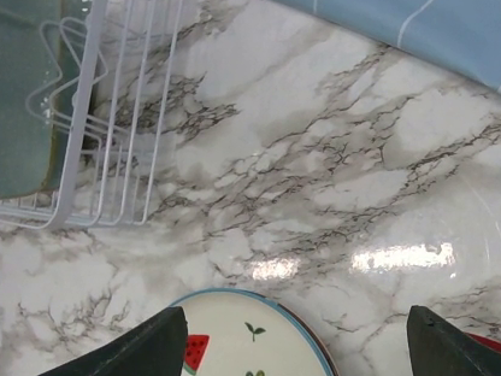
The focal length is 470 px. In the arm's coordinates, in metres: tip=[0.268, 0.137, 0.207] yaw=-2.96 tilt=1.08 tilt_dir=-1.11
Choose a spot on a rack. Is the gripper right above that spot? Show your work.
Rack: at (122, 46)
Going straight down, the gripper lands at: (435, 320)
Offset right in the image: about -0.293 m
Offset up in the image: about 0.275 m
Image right, in the arm's axes = (cos(yaw), sin(yaw)) = (cos(-2.96), sin(-2.96)) = (-0.984, -0.181)
Image up, in the arm's axes = (-sin(yaw), cos(yaw)) = (0.181, -0.984)
Move = offset right * image right + offset up * image up = -0.293 * (-0.984, -0.181) + 0.275 * (0.181, -0.984) = (0.338, -0.218) m
New position = tip + move = (0.268, 0.137) + (0.338, -0.218) = (0.606, -0.081) m
Length of the move = sqrt(0.338^2 + (-0.218)^2) = 0.402 m
Lined up (within 0.02 m)? 0.402 >= 0.02, so no
